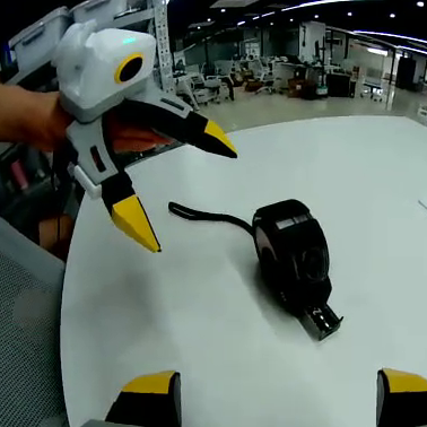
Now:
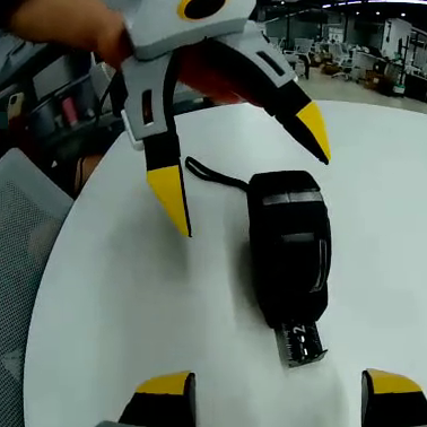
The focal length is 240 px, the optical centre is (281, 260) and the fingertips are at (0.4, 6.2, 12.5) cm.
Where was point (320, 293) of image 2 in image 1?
[325, 281]
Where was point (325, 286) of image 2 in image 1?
[328, 277]
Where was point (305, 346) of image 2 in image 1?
[325, 321]
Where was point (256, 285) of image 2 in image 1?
[275, 290]
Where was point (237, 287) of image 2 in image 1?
[258, 296]
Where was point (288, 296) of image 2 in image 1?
[301, 289]
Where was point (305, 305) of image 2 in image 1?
[316, 293]
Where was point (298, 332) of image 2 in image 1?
[317, 314]
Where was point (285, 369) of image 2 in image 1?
[316, 343]
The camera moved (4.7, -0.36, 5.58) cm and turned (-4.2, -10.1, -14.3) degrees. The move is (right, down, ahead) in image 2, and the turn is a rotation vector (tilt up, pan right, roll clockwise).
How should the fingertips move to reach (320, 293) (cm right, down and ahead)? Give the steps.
In image 1: (325, 281)
Lens distortion: small
With the camera's turn undone = (325, 281) rotated by (4.2, 10.1, 14.3) degrees = (365, 280)
Disparity in x = 365 - 320 = 45 px
Pixels from centre = 365 - 281 = 84 px
Depth = (focal length * move right - pixels from centre * move ahead) / disparity = (240 * 4.7 - 84 * 5.58) / 45 = (1128 - 468.72) / 45 = 659.28 / 45 = 14.7 cm
Right of the camera = (x - centre x) * depth / focal length = (320 - 281) * 14.7 / 240 = 2.4 cm
Down from the camera = (y - centre y) * depth / focal length = (293 - 260) * 14.7 / 240 = 2.0 cm
Offset = (right, down, depth) - fingertips = (2.4, 2.0, 14.7) - (0.4, 6.2, 12.5) = (2.0, -4.2, 2.2) cm
Would the fingertips close on that exact spot? no
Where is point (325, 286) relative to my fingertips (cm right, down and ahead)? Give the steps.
In image 1: (328, 277)
Lens distortion: small
With the camera's turn undone = (328, 277) rotated by (4.2, 10.1, 14.3) degrees = (369, 277)
Disparity in x = 369 - 325 = 44 px
Pixels from centre = 369 - 281 = 88 px
Depth = (focal length * move right - pixels from centre * move ahead) / disparity = (240 * 4.7 - 88 * 5.58) / 44 = (1128 - 491.04) / 44 = 636.96 / 44 = 14.5 cm
Right of the camera = (x - centre x) * depth / focal length = (325 - 281) * 14.5 / 240 = 2.7 cm
Down from the camera = (y - centre y) * depth / focal length = (286 - 260) * 14.5 / 240 = 1.6 cm
Offset = (right, down, depth) - fingertips = (2.7, 1.6, 14.5) - (0.4, 6.2, 12.5) = (2.3, -4.6, 2.0) cm
Would the fingertips close on that exact spot? no
